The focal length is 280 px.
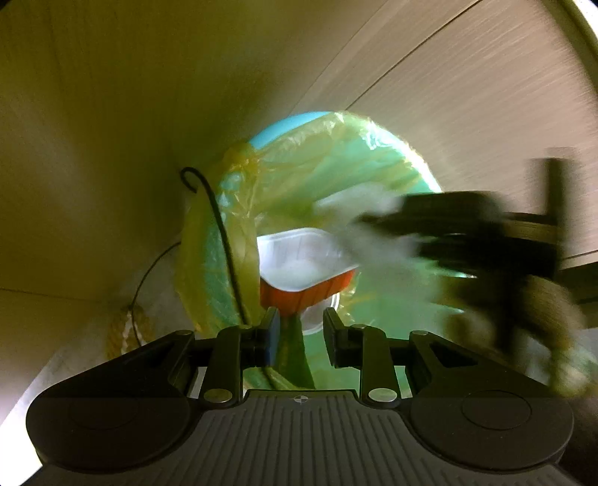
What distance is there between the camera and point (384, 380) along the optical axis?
6.7 centimetres

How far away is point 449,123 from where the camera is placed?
29.7 centimetres

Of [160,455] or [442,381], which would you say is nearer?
[160,455]

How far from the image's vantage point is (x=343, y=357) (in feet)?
0.338

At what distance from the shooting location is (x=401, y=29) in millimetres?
230

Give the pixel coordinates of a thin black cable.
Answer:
(221, 232)

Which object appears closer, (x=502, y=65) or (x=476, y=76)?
(x=502, y=65)

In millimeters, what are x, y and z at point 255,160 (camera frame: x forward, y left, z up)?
(231, 37, 74)

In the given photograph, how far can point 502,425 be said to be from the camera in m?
0.040

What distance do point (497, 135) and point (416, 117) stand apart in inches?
4.45

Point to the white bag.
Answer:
(358, 228)

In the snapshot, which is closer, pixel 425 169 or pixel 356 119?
pixel 356 119

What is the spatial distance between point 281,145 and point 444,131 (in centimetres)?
22.4

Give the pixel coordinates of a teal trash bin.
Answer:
[328, 157]

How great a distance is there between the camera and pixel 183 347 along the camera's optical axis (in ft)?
0.268

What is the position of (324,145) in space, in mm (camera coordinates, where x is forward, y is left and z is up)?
(284, -28, 108)

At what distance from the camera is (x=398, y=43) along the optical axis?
0.251 meters

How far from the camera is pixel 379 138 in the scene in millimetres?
308

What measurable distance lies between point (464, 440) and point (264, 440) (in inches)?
1.66

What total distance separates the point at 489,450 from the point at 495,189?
37.9 centimetres
